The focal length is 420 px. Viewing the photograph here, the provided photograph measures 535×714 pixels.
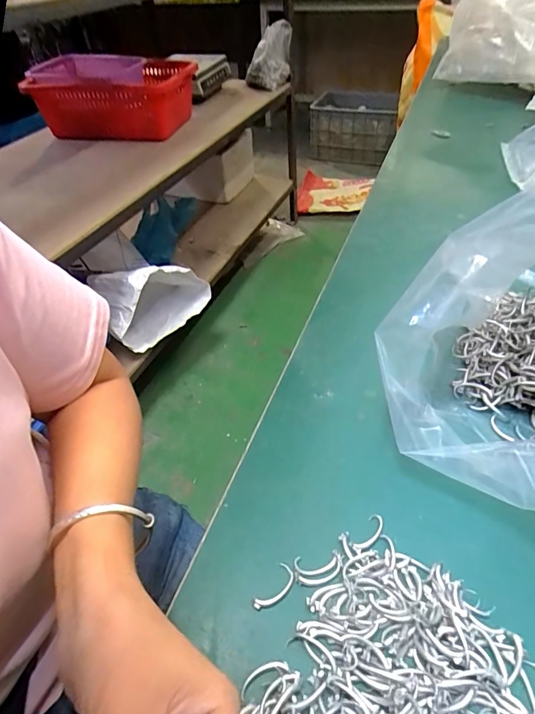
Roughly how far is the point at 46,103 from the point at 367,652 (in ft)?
5.386

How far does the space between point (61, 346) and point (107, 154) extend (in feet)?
4.400

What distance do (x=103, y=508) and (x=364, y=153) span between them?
257.6 centimetres

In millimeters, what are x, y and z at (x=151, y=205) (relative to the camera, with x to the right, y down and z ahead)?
(-361, -474, 1328)

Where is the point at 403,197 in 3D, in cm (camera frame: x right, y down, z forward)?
(21.3, -24.9, 66.5)

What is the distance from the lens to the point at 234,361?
143.2 centimetres

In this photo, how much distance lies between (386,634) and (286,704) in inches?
2.68

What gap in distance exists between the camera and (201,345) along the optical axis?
59.39 inches

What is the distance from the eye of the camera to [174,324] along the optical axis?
1208mm

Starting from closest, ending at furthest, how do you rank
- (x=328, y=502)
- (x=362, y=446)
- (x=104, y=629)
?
(x=104, y=629) < (x=328, y=502) < (x=362, y=446)

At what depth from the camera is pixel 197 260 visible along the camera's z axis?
150.6 cm

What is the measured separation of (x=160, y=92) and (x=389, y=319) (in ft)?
4.368

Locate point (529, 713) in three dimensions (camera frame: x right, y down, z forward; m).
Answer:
(0.135, 0.184, 0.220)

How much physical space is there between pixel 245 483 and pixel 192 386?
1.065 metres

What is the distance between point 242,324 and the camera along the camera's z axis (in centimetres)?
157.3

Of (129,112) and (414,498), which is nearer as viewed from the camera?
(414,498)

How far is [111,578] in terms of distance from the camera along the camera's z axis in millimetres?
207

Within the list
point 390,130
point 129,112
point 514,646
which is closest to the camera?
point 514,646

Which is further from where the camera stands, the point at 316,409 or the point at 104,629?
the point at 316,409

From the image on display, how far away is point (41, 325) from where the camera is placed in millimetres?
279

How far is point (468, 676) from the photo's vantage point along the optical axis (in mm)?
226

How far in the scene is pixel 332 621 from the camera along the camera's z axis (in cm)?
25.2

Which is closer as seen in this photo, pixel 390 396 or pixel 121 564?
pixel 121 564
